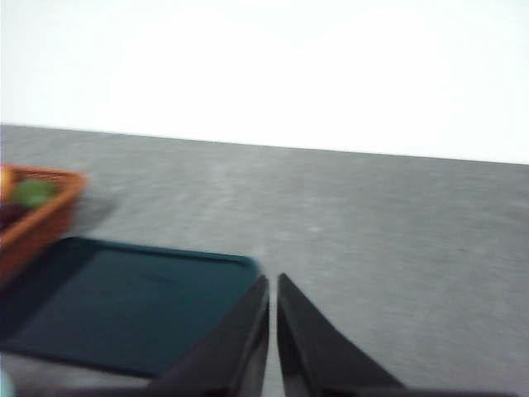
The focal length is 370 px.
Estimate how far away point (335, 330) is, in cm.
8.6
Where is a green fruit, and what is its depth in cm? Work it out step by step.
Location: (30, 193)
Opposite edges: (14, 186), (50, 199)
Span in pixels = √((50 - 14)² + (199 - 186)²) = 38 px
True span ≈ 5.2 cm
Distance from the camera = focal length × true span / span in pixels = 370 × 5.2 / 38 = 50.6 cm
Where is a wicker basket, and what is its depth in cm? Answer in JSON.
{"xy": [45, 223], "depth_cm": 44.5}
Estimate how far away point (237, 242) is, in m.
0.481
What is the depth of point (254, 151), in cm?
73.3
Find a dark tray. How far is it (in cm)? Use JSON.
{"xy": [112, 306], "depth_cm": 38.6}
